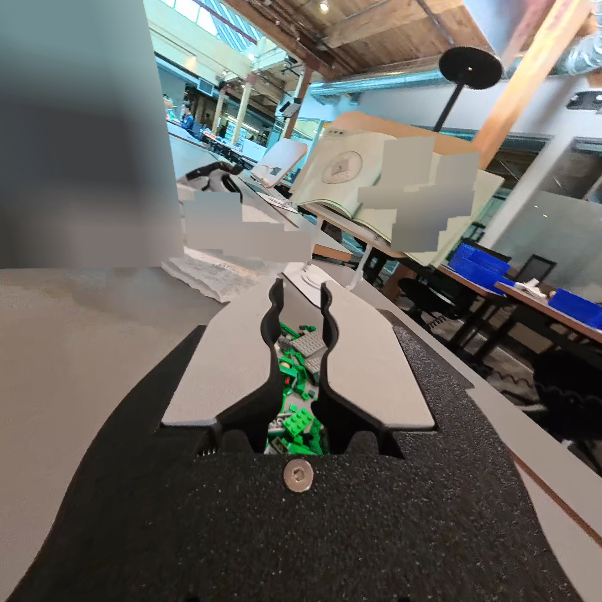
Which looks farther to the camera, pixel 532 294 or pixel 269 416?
pixel 532 294

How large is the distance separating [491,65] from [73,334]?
7.899ft

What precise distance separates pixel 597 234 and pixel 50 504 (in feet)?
13.87

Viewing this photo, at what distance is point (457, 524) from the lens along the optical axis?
4.4 centimetres

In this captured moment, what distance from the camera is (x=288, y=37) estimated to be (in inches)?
195.54

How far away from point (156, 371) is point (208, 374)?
0.052 feet

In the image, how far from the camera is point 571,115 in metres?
2.84

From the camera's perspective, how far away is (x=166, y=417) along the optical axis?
0.06 meters

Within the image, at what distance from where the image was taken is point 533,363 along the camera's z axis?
1.72 metres

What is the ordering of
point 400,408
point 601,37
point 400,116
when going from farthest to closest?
point 400,116 → point 601,37 → point 400,408

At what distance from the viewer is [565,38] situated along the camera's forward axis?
6.711 ft

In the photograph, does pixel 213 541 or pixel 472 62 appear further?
pixel 472 62

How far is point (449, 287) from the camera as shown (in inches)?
66.96

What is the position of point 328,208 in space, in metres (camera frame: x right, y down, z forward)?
(0.060, -0.201, 0.547)

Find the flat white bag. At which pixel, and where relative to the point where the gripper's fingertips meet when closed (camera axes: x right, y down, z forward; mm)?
(208, 276), offset (-152, -30, 273)

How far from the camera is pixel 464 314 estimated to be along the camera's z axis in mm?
2207

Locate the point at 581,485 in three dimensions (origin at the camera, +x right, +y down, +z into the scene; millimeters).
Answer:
(396, 260, 356)

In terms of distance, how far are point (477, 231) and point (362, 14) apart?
391.0 centimetres
